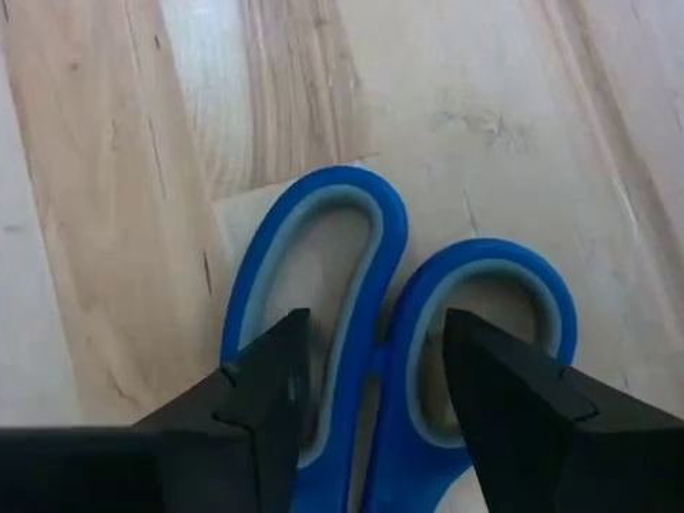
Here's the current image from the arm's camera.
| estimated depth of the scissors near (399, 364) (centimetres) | 9.1 |
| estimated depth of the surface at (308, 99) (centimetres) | 10.9 |
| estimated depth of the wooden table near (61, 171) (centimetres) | 11.1 |
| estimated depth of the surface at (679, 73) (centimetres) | 10.5 |
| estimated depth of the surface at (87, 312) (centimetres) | 10.8 |
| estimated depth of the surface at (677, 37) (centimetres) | 10.6 |
